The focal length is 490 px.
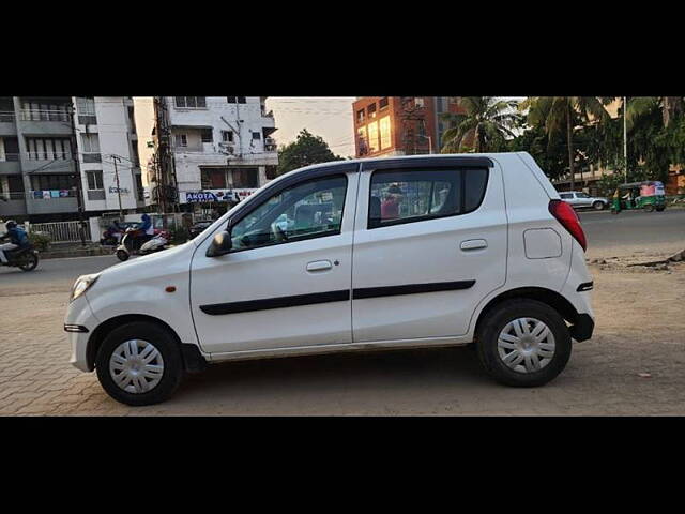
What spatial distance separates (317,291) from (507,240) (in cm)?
152

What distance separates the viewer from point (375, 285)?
12.3 feet

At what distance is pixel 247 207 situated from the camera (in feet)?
12.8

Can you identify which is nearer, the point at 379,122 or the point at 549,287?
the point at 549,287

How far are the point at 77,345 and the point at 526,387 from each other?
11.7ft

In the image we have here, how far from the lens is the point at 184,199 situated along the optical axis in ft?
120

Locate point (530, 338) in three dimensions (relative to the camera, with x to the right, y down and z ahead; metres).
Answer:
(1.46, 0.64, 3.83)

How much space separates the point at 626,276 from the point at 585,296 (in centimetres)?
540

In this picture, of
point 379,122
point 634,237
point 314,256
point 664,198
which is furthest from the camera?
point 379,122

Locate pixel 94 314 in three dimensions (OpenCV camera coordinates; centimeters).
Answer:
(-191, 44, 379)

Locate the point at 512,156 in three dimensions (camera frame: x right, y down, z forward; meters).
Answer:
(1.38, -0.82, 4.02)

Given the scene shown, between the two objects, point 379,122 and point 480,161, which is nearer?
point 480,161

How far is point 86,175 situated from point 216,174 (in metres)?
9.97

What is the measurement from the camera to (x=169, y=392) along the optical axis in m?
3.89

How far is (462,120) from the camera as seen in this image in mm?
35812

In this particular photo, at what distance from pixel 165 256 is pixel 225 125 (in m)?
36.7

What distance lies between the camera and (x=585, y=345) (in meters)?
5.00

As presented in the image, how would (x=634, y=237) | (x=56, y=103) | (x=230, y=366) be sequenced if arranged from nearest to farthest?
(x=230, y=366)
(x=634, y=237)
(x=56, y=103)

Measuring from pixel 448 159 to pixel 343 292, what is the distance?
1380 millimetres

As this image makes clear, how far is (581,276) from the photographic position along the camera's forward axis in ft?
12.7

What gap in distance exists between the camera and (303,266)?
3.74 m

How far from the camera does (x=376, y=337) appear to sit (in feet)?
12.6

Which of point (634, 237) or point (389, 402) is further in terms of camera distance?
point (634, 237)
